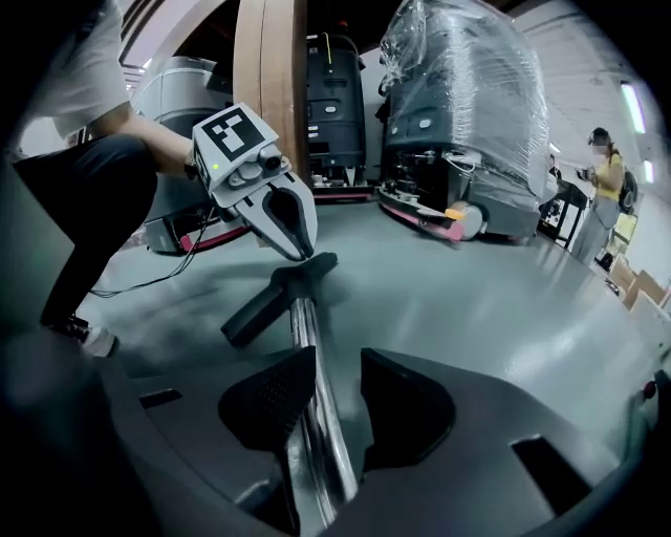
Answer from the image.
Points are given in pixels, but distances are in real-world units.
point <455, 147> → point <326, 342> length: 64.2 cm
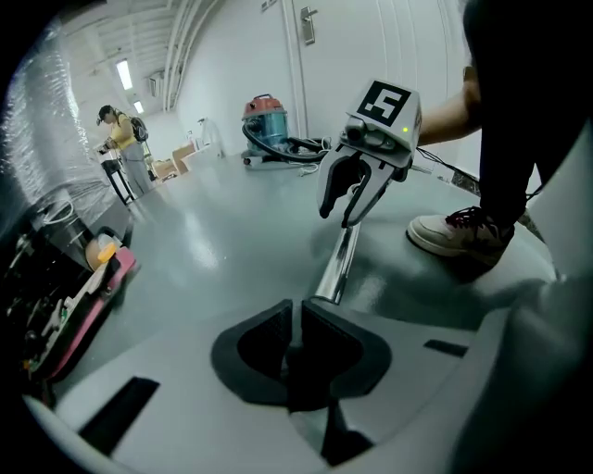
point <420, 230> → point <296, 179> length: 50.7 cm
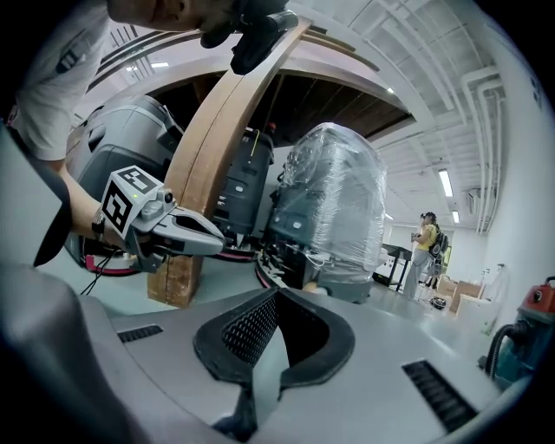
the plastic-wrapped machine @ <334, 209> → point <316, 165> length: 26.5 cm
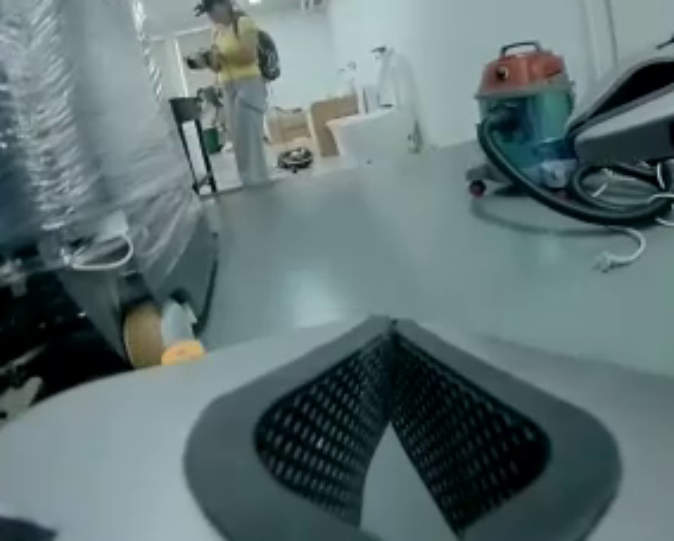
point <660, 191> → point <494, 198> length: 50.9 cm
